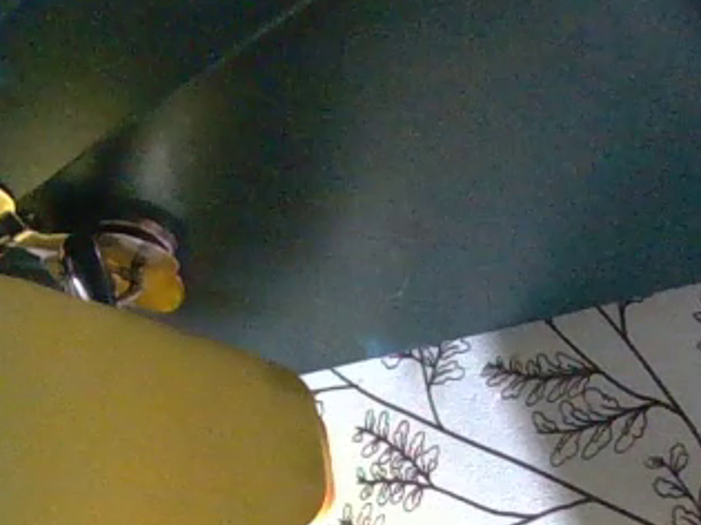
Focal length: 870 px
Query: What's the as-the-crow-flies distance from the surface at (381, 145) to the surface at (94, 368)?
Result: 3.5 cm
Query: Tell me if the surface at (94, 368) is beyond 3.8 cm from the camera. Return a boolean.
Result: true
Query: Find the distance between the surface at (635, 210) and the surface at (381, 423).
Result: 5.8 cm
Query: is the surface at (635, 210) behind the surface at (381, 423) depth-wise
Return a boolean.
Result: false
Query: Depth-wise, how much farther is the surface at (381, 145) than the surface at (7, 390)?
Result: 2.1 cm
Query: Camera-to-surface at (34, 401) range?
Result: 6.4 cm
